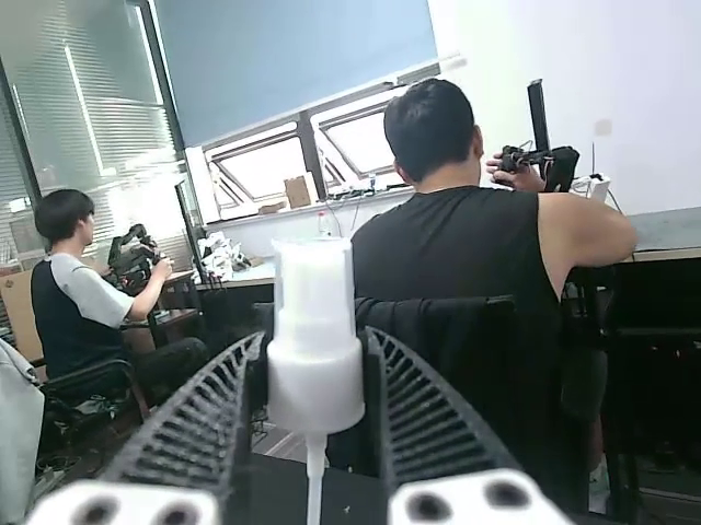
Euclidean the surface at <73, 43>–the surface at <175, 35> ... 0.5 m.
sensor-to-surface at <175, 35> distance ... 2.8 m.
the surface at <73, 43> rearward offset from the surface at <467, 78> ... 0.9 m.
dist the surface at <144, 107> to the surface at <401, 293> ... 2.7 m.
